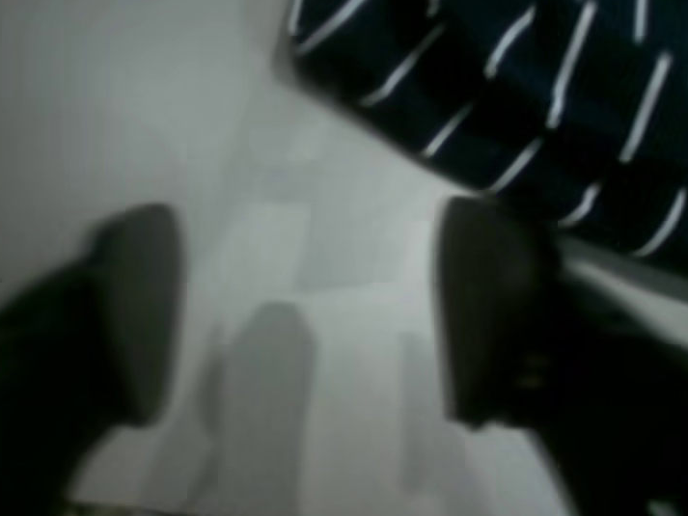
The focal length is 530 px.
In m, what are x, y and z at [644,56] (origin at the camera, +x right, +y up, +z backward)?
(0.109, 0.074, -0.197)

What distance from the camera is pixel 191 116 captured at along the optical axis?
6.74 inches

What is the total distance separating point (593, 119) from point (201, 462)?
17.3cm

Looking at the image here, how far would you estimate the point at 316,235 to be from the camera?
0.568ft

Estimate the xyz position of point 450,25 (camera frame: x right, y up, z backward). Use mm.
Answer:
(35, 77, -175)

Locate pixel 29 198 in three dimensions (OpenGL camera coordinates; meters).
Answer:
(-0.098, 0.019, -0.158)

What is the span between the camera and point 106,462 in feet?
0.501

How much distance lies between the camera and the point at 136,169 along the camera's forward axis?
0.543 ft

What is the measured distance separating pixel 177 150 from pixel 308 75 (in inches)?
2.04

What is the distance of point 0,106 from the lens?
16.0 cm

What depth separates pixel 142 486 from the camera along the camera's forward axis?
6.05 inches

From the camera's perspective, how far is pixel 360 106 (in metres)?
0.183

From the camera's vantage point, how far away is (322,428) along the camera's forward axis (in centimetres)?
16.8

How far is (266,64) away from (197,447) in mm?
127

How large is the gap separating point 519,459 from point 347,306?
0.260 feet

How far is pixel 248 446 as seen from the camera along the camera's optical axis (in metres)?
0.162

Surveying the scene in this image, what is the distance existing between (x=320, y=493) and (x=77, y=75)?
155 millimetres

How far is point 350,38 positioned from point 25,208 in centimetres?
11.8
